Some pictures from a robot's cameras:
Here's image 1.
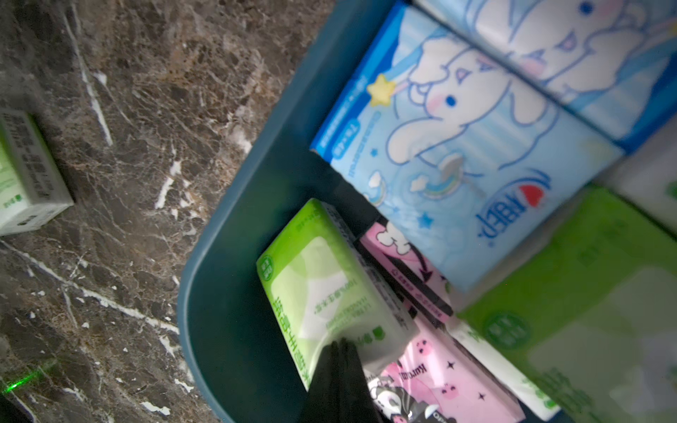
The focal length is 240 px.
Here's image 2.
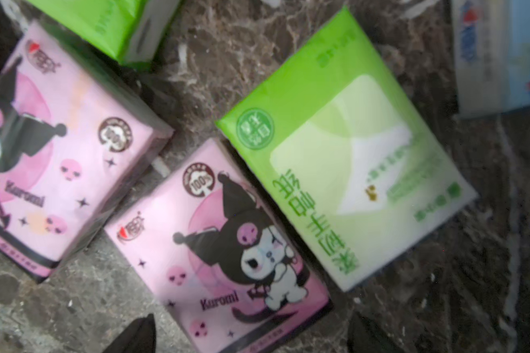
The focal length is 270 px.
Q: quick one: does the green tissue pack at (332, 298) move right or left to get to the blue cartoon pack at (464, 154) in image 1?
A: right
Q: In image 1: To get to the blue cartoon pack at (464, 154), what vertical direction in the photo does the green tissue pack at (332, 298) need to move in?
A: up
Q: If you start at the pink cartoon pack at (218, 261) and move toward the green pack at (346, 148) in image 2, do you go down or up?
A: up
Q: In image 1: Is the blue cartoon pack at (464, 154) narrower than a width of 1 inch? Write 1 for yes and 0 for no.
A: 0
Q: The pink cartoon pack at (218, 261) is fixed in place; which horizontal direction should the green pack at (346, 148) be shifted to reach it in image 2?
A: left
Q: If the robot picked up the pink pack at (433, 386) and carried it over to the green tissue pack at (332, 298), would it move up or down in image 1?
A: up
